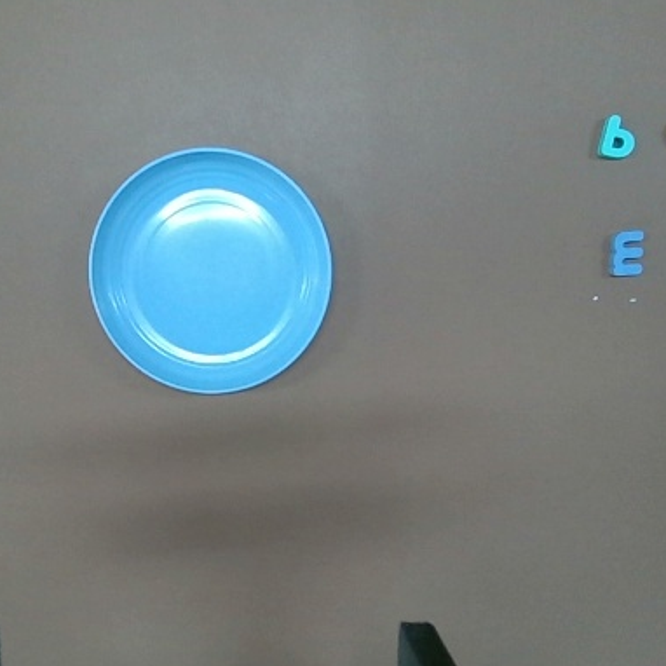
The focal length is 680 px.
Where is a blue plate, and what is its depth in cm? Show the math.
Pixel: (210, 271)
Opposite edges: (210, 149), (210, 394)
Apparent size = 394 - 149 = 245 px
Physical size ≈ 20.0 cm
Distance from the camera = focal length × physical size / apparent size = 680 × 20.0 / 245 = 55.5 cm
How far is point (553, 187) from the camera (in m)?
0.556
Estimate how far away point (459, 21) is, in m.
0.532
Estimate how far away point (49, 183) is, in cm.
56.0
